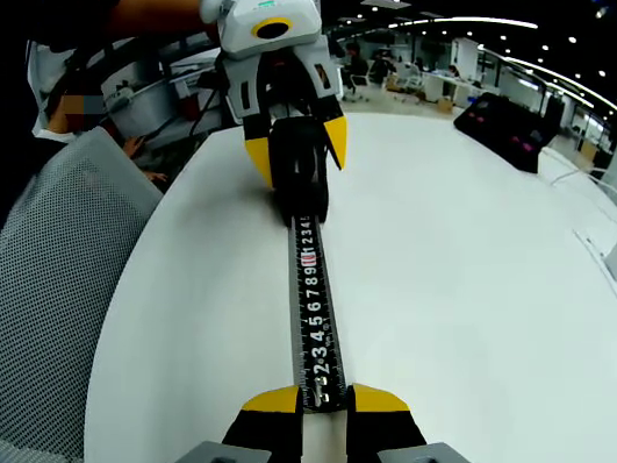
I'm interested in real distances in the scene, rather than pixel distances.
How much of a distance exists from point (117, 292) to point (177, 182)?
0.199 m

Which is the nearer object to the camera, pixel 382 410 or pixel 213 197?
pixel 382 410

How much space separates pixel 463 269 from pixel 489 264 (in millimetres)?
31

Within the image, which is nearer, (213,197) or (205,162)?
(213,197)

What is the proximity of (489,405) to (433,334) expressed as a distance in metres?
0.064

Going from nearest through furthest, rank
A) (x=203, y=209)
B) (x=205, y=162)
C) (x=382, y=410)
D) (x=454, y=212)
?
1. (x=382, y=410)
2. (x=454, y=212)
3. (x=203, y=209)
4. (x=205, y=162)

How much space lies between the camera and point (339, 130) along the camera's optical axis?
0.206 meters

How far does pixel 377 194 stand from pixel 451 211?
0.263ft

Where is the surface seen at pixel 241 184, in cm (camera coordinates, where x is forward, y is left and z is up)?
(29.1, 8.2, 5.9)

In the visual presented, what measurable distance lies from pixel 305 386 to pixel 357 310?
0.209ft

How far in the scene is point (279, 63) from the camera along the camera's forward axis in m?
0.200

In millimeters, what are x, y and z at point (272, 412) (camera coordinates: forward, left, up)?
(70, 14, -64)

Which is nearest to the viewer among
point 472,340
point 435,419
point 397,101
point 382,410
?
point 382,410

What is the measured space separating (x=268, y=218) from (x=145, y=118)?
127.9cm

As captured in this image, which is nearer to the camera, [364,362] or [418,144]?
[364,362]

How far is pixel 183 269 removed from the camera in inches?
7.77

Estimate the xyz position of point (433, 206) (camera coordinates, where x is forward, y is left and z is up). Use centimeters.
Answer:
(22.8, -12.7, 2.9)

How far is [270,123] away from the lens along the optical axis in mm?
215

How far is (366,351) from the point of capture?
0.432 ft

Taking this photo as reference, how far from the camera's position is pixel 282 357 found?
13.4cm

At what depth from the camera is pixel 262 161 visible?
0.717 ft

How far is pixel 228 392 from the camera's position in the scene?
0.119m

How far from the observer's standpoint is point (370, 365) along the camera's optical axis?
12.5 centimetres
